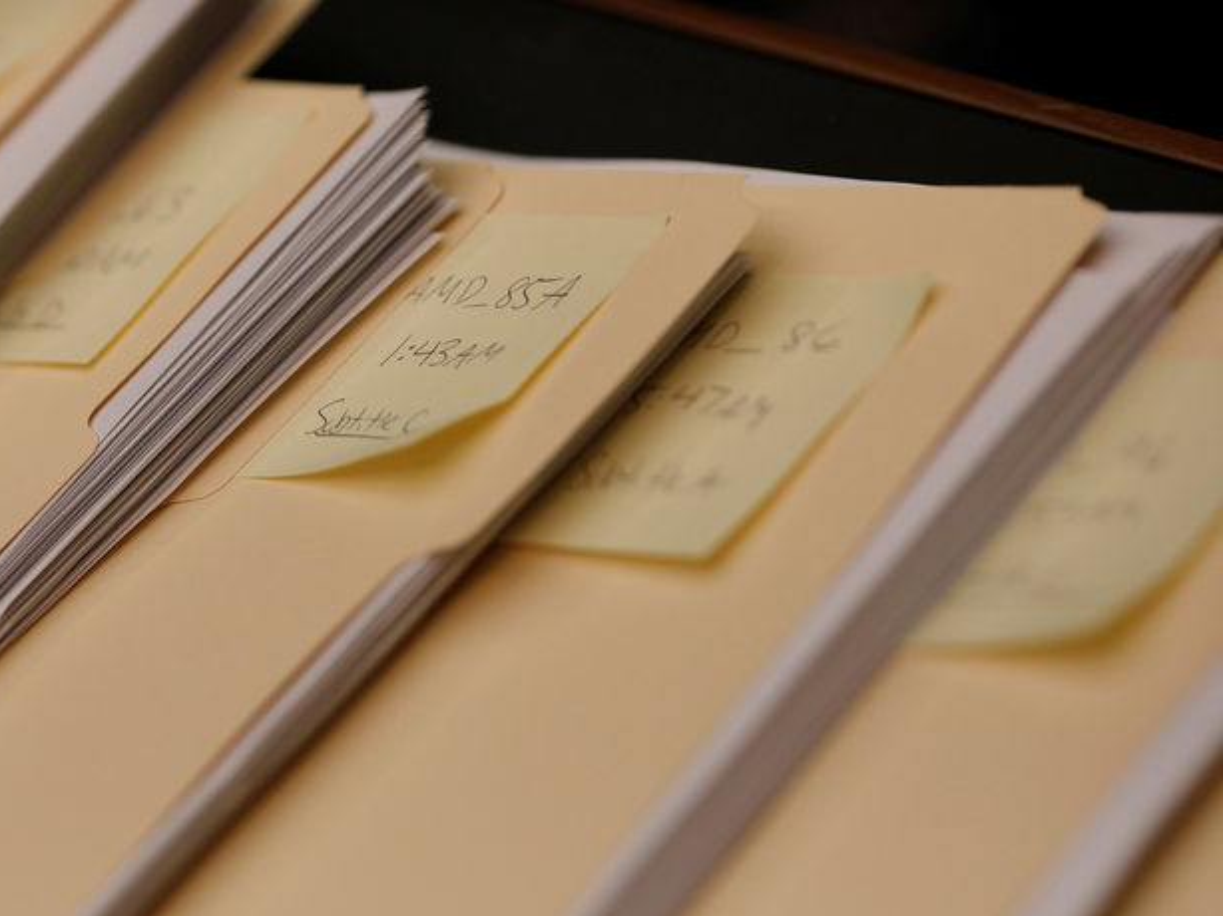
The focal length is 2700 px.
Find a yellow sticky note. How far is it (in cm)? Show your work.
Location: (461, 337)
Edge pixels: (261, 476), (664, 218)
Size in the image = √((664 - 261)² + (476 - 218)²) = 479 px
Actual size ≈ 8.8 cm
Depth = focal length · actual size / size in the image = 2700 · 8.8 / 479 = 49.6 cm
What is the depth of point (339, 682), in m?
0.45
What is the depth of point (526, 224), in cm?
52.2
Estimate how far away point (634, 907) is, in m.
0.40
